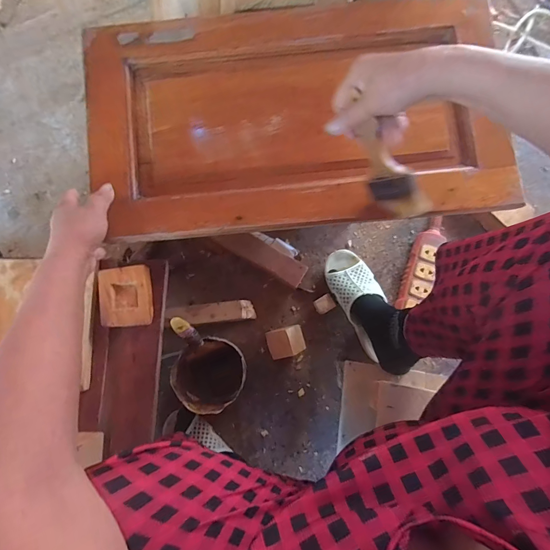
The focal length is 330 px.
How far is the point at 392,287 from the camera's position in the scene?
0.688 metres

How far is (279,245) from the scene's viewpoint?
68.7cm

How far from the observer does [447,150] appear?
0.486 metres

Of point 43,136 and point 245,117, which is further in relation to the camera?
point 43,136

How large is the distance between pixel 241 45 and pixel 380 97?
0.960 feet

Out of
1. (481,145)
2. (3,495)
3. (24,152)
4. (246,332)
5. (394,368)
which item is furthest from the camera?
(24,152)

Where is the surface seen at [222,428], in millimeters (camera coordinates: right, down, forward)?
(-98, 285, 608)

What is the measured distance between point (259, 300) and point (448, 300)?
1.243 feet

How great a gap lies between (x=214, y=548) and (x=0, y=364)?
0.208 m

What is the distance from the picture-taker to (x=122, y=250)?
2.167 feet

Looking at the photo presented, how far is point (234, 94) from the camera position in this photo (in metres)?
0.491

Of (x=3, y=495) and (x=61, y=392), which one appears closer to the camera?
(x=3, y=495)

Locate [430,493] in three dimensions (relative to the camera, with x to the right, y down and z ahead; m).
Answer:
(0.101, 0.143, 0.219)

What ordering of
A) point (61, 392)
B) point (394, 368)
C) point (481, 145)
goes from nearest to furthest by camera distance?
point (61, 392)
point (481, 145)
point (394, 368)

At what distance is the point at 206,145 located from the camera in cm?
48.6

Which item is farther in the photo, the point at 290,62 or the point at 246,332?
the point at 246,332

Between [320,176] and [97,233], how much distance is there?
30.1cm

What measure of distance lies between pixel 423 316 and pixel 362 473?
246 millimetres

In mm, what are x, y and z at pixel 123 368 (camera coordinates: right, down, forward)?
(-216, 132, 460)

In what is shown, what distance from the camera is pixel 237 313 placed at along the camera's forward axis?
61.9 centimetres

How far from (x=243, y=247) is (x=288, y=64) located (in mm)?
310

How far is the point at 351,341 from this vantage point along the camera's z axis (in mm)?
655

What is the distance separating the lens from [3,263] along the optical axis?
0.475 metres
